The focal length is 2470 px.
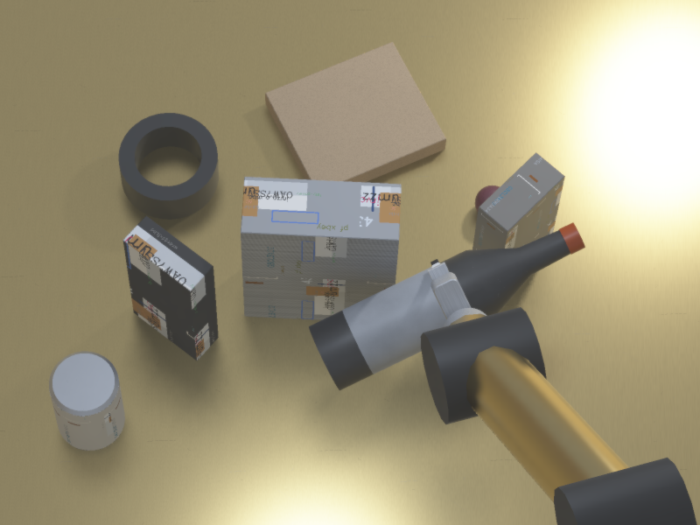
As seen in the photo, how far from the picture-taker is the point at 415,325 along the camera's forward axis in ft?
8.508

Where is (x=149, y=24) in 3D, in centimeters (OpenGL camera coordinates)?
(-23.8, 28.2, -292.7)

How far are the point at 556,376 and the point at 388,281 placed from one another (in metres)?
0.230

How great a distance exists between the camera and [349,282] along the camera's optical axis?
105.21 inches

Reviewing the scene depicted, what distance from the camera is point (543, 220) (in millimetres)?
2715

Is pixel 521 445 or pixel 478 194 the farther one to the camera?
pixel 478 194

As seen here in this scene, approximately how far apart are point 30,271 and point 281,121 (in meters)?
0.335

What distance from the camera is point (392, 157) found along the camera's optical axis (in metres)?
2.827

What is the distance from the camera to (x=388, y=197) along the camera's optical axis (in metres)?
2.594

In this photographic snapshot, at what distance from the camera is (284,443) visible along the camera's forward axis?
2.704m

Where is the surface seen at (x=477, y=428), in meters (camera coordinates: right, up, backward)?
(0.140, -0.182, -2.716)

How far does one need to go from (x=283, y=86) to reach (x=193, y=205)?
7.18 inches

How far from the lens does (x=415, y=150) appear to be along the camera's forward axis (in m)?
2.832

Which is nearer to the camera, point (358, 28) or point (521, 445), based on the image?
point (521, 445)

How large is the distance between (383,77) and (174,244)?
0.406 m

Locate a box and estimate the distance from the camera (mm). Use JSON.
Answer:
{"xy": [356, 118], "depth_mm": 2848}

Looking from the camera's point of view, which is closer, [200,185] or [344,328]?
[344,328]

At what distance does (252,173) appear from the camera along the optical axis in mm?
2845
